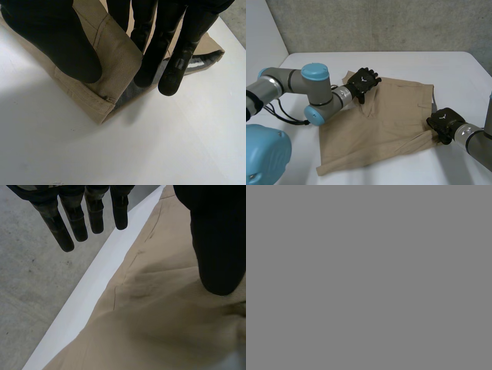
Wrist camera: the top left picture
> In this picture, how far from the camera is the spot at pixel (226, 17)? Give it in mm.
563
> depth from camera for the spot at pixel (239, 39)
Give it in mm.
557
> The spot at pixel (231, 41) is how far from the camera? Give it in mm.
524
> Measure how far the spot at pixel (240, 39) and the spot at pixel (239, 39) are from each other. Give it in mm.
4
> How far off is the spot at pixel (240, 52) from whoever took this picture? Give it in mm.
518
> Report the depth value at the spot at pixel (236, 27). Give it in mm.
554
